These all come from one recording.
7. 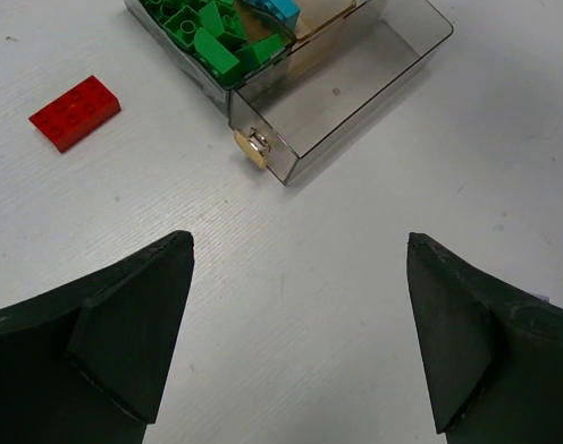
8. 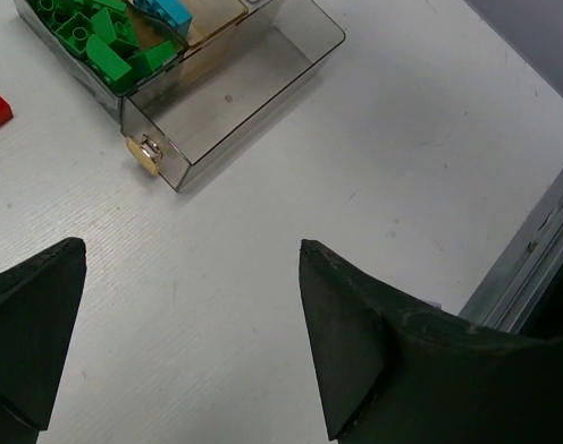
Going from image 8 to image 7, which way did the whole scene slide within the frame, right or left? Right
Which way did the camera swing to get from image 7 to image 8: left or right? Right
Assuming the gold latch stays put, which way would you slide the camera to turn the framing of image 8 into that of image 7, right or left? Left
